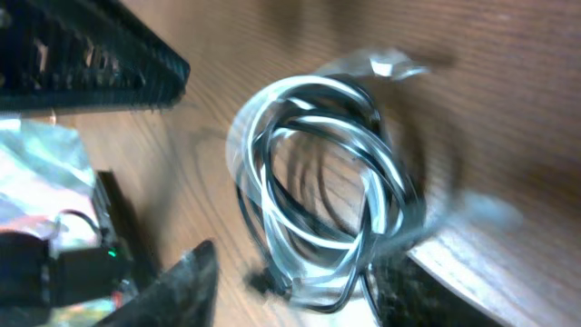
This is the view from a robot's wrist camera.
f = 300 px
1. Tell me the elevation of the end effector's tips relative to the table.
approximately 81 millimeters
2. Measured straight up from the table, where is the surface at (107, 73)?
approximately 119 millimeters
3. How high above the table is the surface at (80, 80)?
approximately 127 millimeters
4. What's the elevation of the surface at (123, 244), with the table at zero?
approximately 21 millimeters
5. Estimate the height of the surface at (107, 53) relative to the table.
approximately 121 millimeters
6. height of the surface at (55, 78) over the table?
approximately 135 millimeters
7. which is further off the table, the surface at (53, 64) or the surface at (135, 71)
the surface at (53, 64)
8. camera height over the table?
approximately 150 millimeters
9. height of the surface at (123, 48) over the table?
approximately 116 millimeters
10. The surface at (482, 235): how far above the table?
approximately 0 millimeters
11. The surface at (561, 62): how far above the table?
approximately 0 millimeters
